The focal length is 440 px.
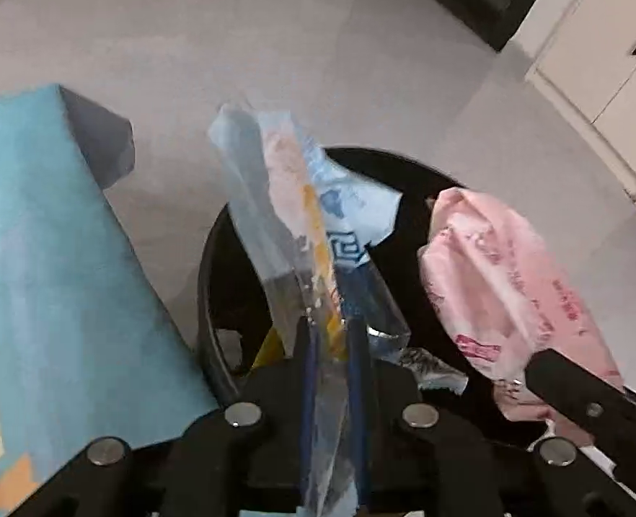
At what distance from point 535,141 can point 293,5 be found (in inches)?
34.05

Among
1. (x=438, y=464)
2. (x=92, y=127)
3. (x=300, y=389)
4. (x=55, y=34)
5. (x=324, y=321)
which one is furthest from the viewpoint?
(x=55, y=34)

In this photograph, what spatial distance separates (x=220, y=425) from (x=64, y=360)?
0.159 meters

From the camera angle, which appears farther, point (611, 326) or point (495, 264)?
point (611, 326)

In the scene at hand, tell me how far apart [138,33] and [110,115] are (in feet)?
2.146

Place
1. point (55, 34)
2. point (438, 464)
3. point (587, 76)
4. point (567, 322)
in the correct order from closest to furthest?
point (438, 464), point (567, 322), point (55, 34), point (587, 76)

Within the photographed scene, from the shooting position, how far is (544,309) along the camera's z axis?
19.0 cm

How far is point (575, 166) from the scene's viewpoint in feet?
4.009

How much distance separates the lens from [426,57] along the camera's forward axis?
1.288 m

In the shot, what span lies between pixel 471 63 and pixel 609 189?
0.656 metres

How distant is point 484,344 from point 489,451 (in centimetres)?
13.9

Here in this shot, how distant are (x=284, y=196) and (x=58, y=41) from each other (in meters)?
1.002

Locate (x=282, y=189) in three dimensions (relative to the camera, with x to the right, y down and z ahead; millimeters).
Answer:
(-12, -22, 144)

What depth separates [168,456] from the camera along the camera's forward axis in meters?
0.073

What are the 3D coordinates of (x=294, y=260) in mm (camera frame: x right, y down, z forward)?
(-7, 1, 138)

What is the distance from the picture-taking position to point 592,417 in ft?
0.402

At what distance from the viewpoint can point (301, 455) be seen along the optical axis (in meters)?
0.076

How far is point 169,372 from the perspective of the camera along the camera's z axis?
21.0 centimetres

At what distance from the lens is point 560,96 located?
4.499 feet

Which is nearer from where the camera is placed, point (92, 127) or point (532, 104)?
point (92, 127)

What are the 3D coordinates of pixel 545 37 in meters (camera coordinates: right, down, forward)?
(0.843, -0.801, 1.338)

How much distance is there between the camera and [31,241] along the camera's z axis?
8.58 inches

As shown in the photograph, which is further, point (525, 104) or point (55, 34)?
point (525, 104)
